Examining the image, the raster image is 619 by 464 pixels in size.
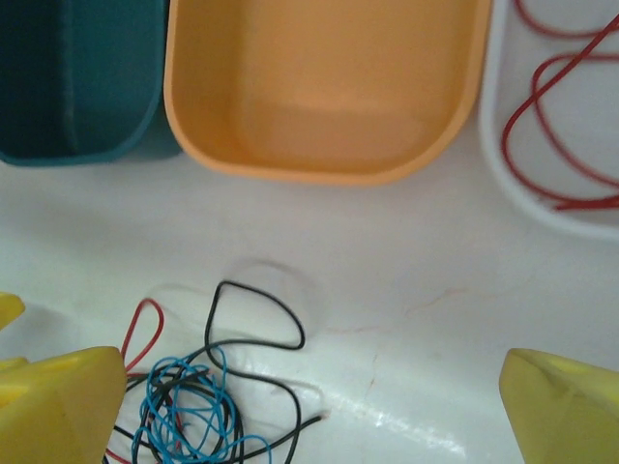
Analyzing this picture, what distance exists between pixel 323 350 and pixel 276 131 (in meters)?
0.150

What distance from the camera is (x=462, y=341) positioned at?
22.5 cm

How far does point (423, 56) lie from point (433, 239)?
0.109 metres

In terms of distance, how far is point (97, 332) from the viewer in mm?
320

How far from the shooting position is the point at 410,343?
0.235 meters

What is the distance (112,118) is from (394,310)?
0.863 ft

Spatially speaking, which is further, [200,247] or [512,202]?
[200,247]

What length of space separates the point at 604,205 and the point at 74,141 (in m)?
0.376

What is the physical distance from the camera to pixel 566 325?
0.207 meters

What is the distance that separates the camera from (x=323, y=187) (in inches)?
9.86

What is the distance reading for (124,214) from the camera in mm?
307

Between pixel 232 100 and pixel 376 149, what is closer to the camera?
pixel 376 149

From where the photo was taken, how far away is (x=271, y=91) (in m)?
0.257

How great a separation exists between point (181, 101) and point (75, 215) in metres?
0.178

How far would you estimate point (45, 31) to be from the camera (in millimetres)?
303

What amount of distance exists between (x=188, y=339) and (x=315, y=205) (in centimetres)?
14.4

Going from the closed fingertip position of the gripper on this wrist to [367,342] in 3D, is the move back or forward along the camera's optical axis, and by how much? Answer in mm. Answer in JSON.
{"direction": "forward", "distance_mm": 150}

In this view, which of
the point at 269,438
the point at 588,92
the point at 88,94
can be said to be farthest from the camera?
the point at 88,94

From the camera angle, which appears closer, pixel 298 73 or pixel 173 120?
pixel 173 120

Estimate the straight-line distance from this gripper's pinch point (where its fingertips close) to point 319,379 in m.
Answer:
0.175

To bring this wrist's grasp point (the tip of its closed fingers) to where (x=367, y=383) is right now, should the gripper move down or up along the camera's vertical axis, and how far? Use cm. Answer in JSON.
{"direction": "down", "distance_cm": 6.4}

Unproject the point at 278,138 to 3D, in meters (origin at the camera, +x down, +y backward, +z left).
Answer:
(-0.063, -0.256, 0.020)

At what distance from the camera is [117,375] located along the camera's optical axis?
3.63 inches

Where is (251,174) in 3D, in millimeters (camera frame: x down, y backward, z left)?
(-30, -196, 29)

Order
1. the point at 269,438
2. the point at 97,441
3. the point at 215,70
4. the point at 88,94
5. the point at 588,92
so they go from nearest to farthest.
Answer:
the point at 97,441, the point at 588,92, the point at 215,70, the point at 269,438, the point at 88,94

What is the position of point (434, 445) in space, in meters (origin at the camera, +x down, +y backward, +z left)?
(0.131, -0.232, -0.078)

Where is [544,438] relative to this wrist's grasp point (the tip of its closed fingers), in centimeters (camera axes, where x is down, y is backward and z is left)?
(0.9, 1.5, -4.8)
